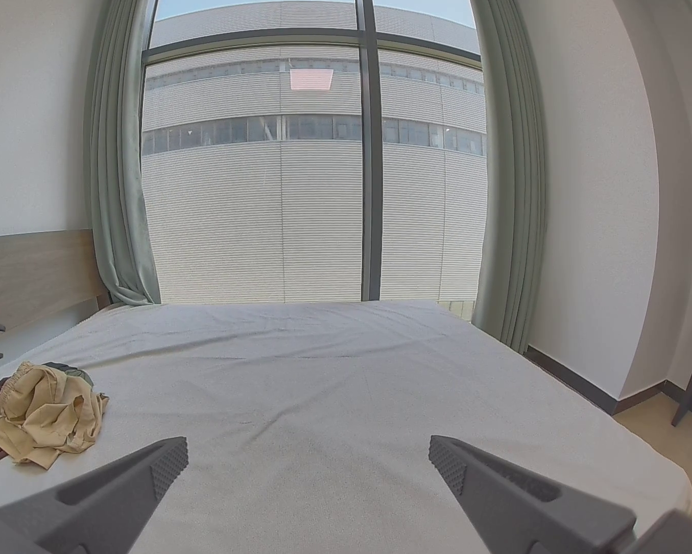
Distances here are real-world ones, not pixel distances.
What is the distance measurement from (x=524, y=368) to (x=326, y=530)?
758 mm

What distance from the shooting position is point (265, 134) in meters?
1.413

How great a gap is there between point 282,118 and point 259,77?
0.320 m

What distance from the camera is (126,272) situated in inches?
47.45

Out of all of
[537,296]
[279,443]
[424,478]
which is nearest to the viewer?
[424,478]

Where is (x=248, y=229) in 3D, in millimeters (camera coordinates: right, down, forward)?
(-556, -286, 1470)

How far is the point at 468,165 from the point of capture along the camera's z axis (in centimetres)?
155.3

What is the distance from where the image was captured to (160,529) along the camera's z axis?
0.210m

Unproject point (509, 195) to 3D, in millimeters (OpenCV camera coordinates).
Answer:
(981, -494, 1460)

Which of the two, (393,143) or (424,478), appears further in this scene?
(393,143)

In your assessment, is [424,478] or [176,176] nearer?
[424,478]

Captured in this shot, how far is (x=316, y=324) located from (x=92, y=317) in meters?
1.201

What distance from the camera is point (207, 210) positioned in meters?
1.401

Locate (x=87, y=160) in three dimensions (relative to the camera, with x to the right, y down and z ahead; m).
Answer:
(-1.433, -0.724, 1.026)

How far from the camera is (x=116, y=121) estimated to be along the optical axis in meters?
1.051

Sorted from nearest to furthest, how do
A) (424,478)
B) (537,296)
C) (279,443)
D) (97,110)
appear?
(424,478), (279,443), (97,110), (537,296)

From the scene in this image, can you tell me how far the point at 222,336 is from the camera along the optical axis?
92.0 centimetres

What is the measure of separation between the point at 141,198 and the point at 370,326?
143.1cm

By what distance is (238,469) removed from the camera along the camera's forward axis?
35.2cm

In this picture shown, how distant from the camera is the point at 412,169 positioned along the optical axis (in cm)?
151.4

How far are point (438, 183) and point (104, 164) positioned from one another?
1936 mm

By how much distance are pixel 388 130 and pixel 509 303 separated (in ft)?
4.159
